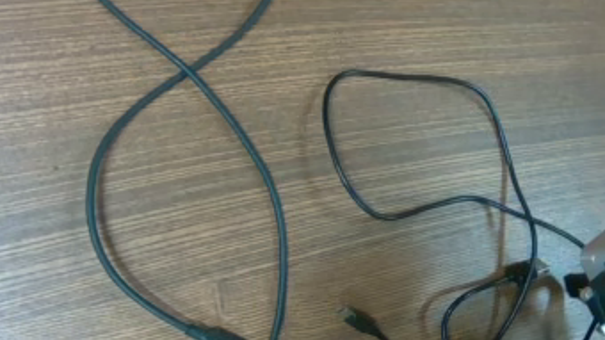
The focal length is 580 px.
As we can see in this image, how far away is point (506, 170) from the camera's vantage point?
1.298 feet

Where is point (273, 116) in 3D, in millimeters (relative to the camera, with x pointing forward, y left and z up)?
(356, 17, 32)

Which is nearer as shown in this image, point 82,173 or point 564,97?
point 82,173

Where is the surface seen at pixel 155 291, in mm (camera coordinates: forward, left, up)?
(320, 79, -66)

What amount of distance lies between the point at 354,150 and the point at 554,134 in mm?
160

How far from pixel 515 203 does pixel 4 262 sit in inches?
12.30

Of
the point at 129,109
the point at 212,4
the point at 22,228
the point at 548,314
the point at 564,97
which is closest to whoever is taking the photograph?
the point at 22,228

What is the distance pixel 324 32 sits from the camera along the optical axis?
1.233 ft

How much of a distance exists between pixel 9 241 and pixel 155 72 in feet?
0.388

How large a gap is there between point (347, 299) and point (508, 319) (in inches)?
4.50

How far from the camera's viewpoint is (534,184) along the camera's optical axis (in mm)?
400

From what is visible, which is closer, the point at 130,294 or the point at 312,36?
the point at 130,294

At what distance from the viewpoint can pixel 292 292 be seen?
340 millimetres

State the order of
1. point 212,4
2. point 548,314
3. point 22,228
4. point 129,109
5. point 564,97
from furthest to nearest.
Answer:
point 564,97 > point 548,314 > point 212,4 > point 129,109 > point 22,228

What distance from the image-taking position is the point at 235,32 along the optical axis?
1.179 feet

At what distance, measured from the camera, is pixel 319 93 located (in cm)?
36.7

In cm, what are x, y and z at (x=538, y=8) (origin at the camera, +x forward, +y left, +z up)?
(43.0, -18.2, 12.5)

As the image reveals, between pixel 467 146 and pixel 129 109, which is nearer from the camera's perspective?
pixel 129 109

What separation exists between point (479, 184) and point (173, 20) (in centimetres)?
22.3

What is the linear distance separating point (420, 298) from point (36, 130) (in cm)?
24.2

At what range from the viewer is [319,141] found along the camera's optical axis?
36.1cm

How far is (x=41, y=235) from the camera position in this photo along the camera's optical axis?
12.24 inches

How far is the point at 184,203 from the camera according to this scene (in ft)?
1.092
